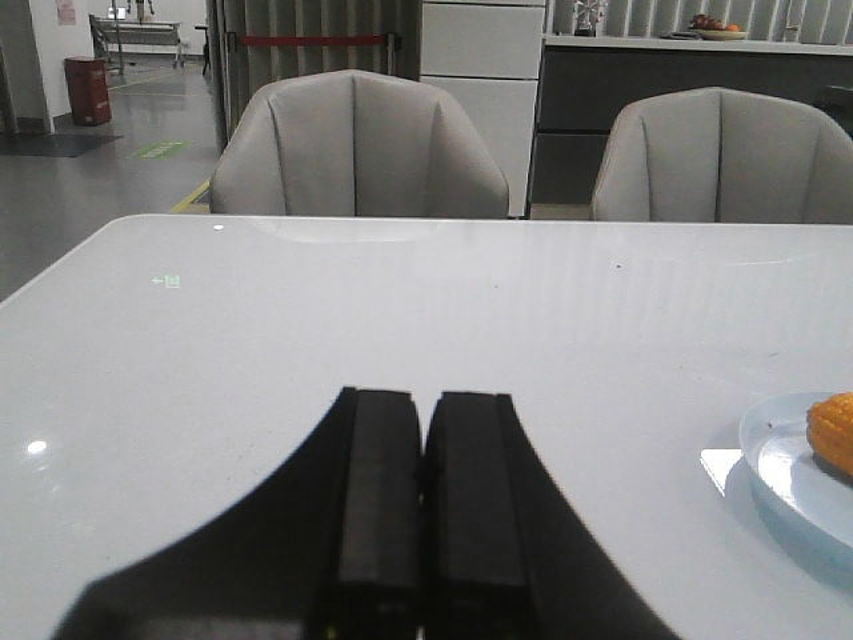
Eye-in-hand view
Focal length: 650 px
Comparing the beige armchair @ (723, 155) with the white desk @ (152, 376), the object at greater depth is the beige armchair.
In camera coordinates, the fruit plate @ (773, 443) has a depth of 0.436 meters.
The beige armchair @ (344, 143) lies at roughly 1.168 meters from the camera.
